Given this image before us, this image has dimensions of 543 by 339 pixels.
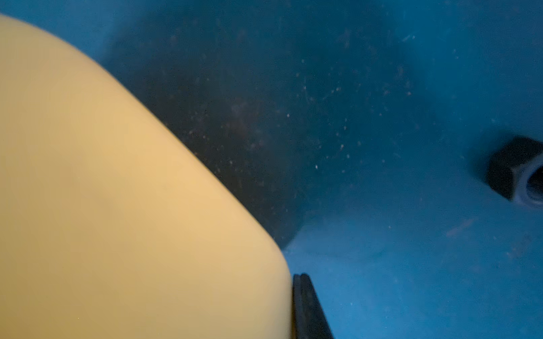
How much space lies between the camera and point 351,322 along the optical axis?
14.0cm

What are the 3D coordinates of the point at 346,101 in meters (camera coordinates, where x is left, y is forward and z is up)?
(-0.033, 0.097, 0.028)

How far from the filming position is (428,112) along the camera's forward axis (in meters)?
0.095

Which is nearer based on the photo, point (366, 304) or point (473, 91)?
point (473, 91)

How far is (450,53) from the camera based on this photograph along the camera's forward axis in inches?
3.40

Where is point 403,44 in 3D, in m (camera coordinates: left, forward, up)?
(-0.053, 0.087, 0.047)

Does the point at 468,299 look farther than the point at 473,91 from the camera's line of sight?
Yes

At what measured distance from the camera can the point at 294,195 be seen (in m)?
0.115

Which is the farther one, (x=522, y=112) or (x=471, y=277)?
(x=471, y=277)

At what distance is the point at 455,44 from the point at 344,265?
10.9 cm

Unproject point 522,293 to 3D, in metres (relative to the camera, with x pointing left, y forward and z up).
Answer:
(-0.135, 0.120, -0.062)

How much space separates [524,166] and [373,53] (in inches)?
2.87

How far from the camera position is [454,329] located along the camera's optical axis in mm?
133

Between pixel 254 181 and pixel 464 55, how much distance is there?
4.00 inches

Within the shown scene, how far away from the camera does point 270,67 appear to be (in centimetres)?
9.6

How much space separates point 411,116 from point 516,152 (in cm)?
4.4

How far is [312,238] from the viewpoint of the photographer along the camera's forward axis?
0.402ft

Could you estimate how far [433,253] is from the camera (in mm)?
118

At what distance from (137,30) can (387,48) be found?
105 mm

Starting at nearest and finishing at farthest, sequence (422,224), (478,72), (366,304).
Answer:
(478,72)
(422,224)
(366,304)

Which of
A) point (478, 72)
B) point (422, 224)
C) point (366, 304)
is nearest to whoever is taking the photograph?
point (478, 72)

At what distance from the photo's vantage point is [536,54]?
8.3cm
